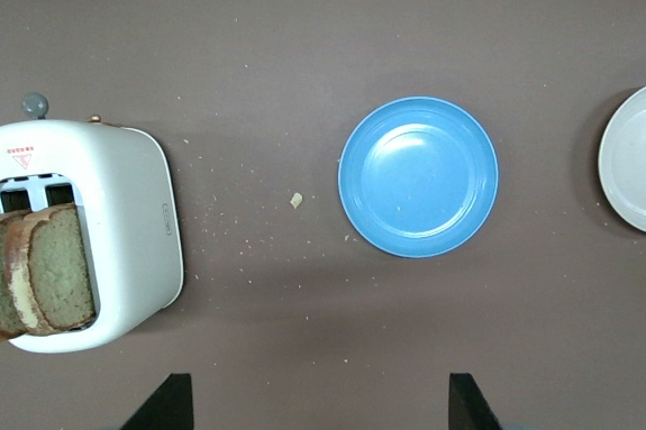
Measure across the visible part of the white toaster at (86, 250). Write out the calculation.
True size ~ 21.3 cm
Edges: (67, 121), (101, 343)
Size in the image = sqrt((101 - 67)**2 + (343 - 121)**2) = 225 px
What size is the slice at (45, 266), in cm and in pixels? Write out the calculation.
True size ~ 10.4 cm
Edges: (36, 213), (57, 332)
Size in the image = sqrt((57 - 36)**2 + (332 - 213)**2) = 121 px
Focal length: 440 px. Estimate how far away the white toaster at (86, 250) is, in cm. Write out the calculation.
Depth = focal length * true size / size in the image = 440 * 21.3 / 225 = 41.7 cm
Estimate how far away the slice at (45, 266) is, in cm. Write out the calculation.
Depth = focal length * true size / size in the image = 440 * 10.4 / 121 = 37.8 cm
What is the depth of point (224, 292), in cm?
57.4
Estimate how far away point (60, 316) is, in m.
0.375
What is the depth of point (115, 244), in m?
0.413
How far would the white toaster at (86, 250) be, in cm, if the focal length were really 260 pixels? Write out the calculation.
Depth = focal length * true size / size in the image = 260 * 21.3 / 225 = 24.6 cm
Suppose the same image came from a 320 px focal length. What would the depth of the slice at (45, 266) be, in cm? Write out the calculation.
Depth = focal length * true size / size in the image = 320 * 10.4 / 121 = 27.5 cm
